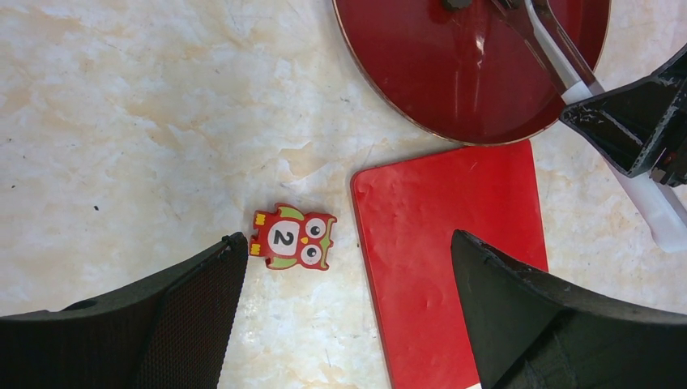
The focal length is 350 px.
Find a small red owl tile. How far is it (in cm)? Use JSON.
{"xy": [292, 241], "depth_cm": 29.6}
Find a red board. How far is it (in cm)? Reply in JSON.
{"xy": [466, 188], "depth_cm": 35.2}
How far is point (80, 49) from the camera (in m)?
0.259
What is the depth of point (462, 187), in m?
0.350
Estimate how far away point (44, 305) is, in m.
0.265
